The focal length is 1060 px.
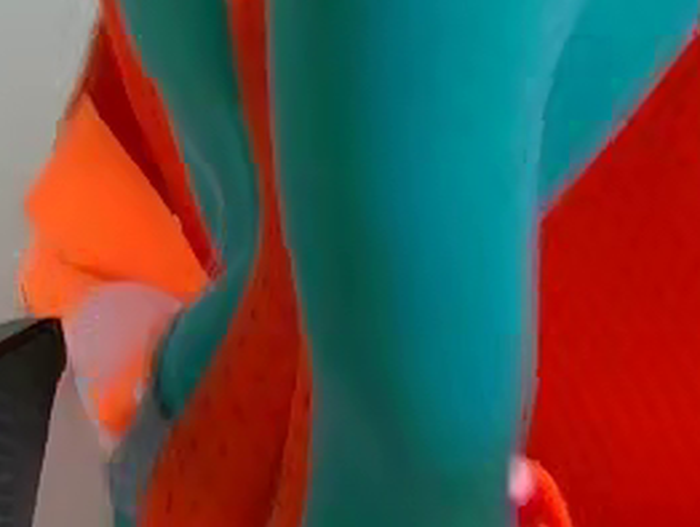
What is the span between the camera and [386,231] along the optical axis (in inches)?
2.83

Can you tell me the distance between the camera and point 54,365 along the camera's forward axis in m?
0.099

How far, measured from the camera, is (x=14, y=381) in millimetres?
90

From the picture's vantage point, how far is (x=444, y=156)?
71 mm
